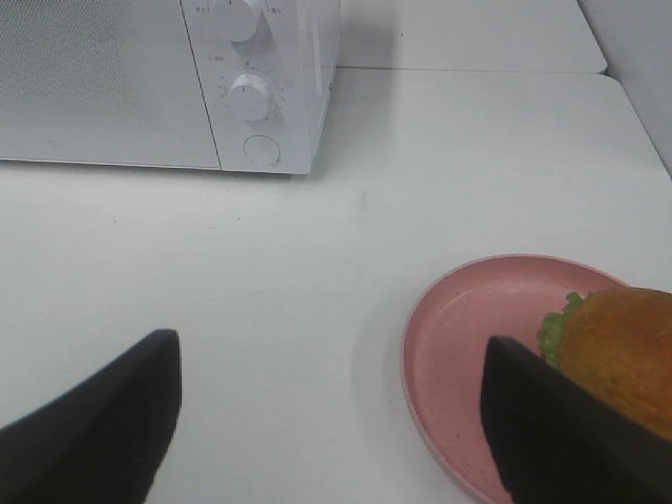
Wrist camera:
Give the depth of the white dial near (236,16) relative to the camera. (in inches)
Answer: 15.6
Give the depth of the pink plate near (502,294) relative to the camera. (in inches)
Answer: 16.5
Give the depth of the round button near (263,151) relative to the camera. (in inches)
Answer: 19.9
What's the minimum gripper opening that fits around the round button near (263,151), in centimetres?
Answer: 3.4
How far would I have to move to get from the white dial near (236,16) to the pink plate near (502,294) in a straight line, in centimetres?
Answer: 29.6
